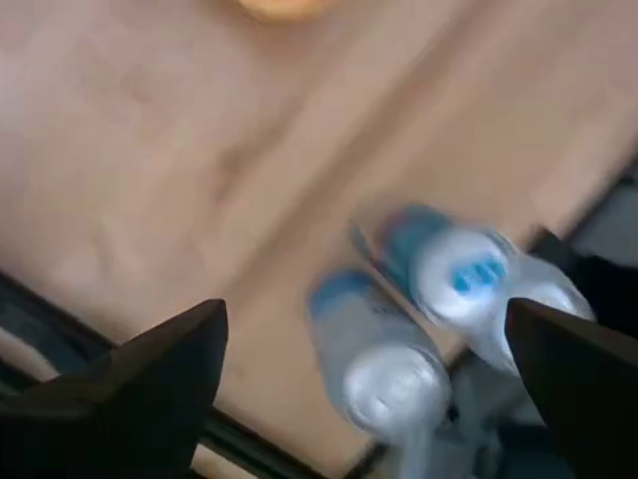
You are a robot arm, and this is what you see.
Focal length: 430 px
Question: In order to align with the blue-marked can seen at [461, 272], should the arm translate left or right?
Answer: Right

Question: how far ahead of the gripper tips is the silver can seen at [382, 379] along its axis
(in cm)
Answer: Approx. 8.0 cm

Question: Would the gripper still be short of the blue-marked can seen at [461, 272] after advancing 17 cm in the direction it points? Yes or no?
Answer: No

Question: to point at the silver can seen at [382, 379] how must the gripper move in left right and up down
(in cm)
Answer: Right 1.8 cm and down 8.0 cm

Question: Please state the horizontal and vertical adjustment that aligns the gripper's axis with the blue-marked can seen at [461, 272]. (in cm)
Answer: Right 5.3 cm and down 2.5 cm

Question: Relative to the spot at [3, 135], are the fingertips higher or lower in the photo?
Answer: Lower

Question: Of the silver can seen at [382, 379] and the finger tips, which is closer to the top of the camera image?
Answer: The finger tips

